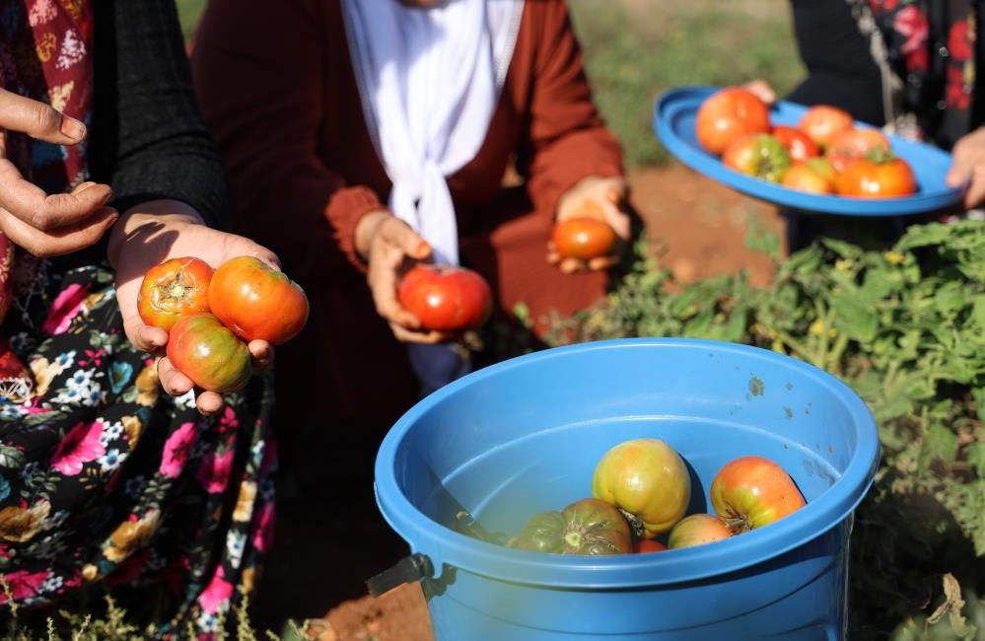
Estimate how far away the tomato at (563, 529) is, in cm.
161.2
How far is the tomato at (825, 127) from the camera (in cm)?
304.9
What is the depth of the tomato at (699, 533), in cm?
164.2
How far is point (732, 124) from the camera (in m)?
3.004
